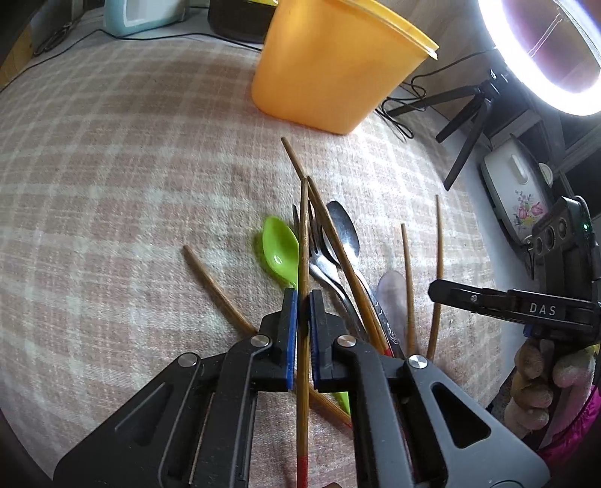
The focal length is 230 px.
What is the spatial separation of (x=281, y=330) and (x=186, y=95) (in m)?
0.220

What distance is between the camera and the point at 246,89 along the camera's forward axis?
206 millimetres

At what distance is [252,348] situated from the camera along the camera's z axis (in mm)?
73

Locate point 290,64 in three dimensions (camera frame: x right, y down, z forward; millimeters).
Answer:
(-9, -138, 147)

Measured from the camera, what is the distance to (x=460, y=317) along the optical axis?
0.212 m

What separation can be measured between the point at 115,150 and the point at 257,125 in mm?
128

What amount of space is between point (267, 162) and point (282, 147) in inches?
0.98

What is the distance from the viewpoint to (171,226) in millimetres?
131

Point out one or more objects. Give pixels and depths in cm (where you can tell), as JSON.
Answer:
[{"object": "metal spoon", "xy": [344, 229]}, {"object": "fork", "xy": [319, 259], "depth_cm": 16.0}, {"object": "checked cloth", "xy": [113, 188], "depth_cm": 12.0}, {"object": "chopstick", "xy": [302, 240]}, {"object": "green spoon", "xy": [280, 252], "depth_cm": 14.9}]

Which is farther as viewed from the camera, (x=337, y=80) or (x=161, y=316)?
(x=337, y=80)

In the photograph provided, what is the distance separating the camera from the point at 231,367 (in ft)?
0.204

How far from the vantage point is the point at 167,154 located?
0.146m

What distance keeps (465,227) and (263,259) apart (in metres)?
0.307

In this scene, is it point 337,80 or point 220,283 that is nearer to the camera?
point 220,283

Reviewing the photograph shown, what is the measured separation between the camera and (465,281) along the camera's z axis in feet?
0.784

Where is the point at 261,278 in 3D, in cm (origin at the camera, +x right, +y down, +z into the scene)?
(-2.5, 2.6, 14.5)

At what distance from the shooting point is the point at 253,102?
20.1 cm

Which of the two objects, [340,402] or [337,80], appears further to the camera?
[337,80]
